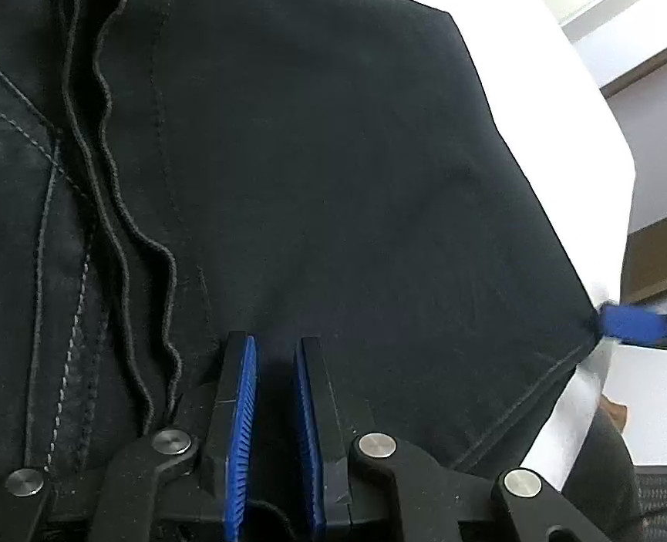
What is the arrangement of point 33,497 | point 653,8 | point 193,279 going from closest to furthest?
point 33,497 < point 193,279 < point 653,8

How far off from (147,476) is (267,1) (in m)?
0.164

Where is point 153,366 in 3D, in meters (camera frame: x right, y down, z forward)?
(-0.043, 0.024, 0.108)

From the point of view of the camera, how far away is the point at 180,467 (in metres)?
0.072

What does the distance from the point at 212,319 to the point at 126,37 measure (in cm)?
8.4

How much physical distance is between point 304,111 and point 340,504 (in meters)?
0.138

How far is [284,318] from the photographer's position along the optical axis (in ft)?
0.458

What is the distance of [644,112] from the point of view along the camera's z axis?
2.465 meters

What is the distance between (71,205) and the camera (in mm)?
107

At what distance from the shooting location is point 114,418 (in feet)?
0.328

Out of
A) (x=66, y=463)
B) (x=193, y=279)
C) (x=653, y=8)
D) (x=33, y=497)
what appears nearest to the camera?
(x=33, y=497)

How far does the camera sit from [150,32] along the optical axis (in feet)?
0.398

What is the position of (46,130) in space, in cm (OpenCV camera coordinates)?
(-7.6, -3.7, 10.6)

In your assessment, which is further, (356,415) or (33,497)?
(356,415)

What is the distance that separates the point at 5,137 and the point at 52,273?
39mm

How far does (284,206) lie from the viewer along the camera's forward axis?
15.1cm

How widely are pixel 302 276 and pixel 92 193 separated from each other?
0.069 metres

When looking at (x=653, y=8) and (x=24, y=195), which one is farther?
(x=653, y=8)

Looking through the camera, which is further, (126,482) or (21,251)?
(21,251)

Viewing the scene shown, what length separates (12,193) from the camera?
0.097m

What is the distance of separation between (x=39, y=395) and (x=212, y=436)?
0.045 m

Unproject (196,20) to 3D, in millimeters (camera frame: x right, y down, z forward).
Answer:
(-43, -81, 135)

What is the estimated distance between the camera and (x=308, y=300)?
0.487 ft
